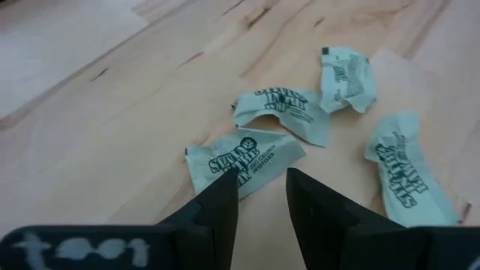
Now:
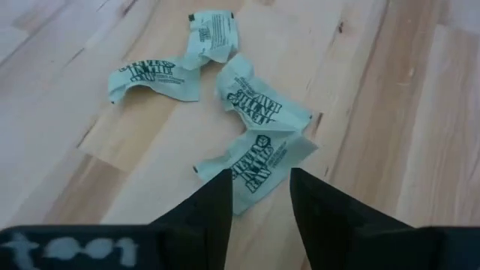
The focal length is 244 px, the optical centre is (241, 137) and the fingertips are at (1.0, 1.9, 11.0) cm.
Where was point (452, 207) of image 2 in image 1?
out of view
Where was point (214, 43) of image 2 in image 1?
[351, 86]
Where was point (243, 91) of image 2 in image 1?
[394, 150]
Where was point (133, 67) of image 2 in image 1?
[271, 94]
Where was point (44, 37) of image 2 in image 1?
[162, 30]
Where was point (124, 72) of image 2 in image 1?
[260, 96]
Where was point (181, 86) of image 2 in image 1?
[310, 126]
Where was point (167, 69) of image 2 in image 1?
[302, 104]
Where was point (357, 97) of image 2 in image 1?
out of view
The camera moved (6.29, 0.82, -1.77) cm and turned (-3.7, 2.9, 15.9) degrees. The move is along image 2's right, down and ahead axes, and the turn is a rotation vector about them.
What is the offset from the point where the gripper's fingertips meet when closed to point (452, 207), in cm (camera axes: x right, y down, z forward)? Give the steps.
In image 1: out of view, so can't triangulate
Estimated depth ≈ 11.6 cm
Right of the camera ≈ 10.2 cm
Down from the camera ≈ 3.4 cm
Offset = (right, down, depth) - fingertips = (10.2, 3.4, 11.6) - (1.0, 1.9, 11.0) = (9.2, 1.5, 0.6) cm
Between the fingers? no
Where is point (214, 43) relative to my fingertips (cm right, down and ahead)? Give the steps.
In image 1: (351, 86)
Lens distortion: small
Corrected for the turn = (351, 86) rotated by (3.7, -2.9, -15.9) degrees = (318, 44)
Disparity in x = 318 - 214 = 104 px
Pixels from centre = 318 - 241 = 77 px
Depth = (focal length × move right - pixels from centre × move ahead) / disparity = (244 × 6.29 - 77 × (-1.77)) / 104 = (1534.76 - (-136.29)) / 104 = 1671.05 / 104 = 16.1 cm
Right of the camera = (x - centre x) × depth / focal length = (214 - 241) × 16.1 / 244 = -1.8 cm
Down from the camera = (y - centre y) × depth / focal length = (43 - 137) × 16.1 / 244 = -6.2 cm
Offset = (right, down, depth) - fingertips = (-1.8, -6.2, 16.1) - (1.0, 1.9, 11.0) = (-2.8, -8.1, 5.1) cm
Between the fingers? no
